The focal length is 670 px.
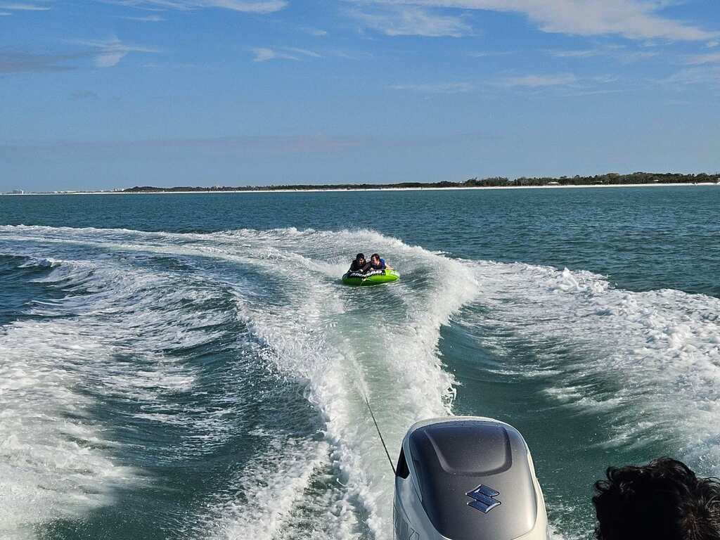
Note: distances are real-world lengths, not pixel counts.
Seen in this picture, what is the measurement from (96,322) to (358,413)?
9350 millimetres

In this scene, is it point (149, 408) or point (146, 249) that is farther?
point (146, 249)

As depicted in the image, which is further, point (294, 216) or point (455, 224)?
point (294, 216)

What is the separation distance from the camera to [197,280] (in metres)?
20.4

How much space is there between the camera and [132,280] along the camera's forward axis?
21.2 m

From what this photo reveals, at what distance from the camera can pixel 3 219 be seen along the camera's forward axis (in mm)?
66125

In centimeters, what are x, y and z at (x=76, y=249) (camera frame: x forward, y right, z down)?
(3158, -1334, -94)

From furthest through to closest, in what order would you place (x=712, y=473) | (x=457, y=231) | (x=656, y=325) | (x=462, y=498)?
(x=457, y=231), (x=656, y=325), (x=712, y=473), (x=462, y=498)

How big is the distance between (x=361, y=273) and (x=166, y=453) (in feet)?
40.3

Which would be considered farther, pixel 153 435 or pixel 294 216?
pixel 294 216

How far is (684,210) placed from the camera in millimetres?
62188

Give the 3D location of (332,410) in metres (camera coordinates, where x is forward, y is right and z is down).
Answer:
(8.76, -0.36, 1.83)

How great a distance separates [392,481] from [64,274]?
67.3 ft

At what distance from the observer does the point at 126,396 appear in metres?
10.1

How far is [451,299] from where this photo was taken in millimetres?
17016

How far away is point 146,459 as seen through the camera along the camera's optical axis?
7816 mm

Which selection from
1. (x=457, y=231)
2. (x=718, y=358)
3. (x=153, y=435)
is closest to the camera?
(x=153, y=435)

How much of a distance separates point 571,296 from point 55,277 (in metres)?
17.4

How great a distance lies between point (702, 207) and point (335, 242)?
166ft

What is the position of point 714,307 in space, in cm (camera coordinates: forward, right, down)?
(1533, 811, 86)

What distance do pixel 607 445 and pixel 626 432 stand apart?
1.60 ft

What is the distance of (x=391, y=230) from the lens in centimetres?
4706

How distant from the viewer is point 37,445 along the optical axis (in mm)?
8062
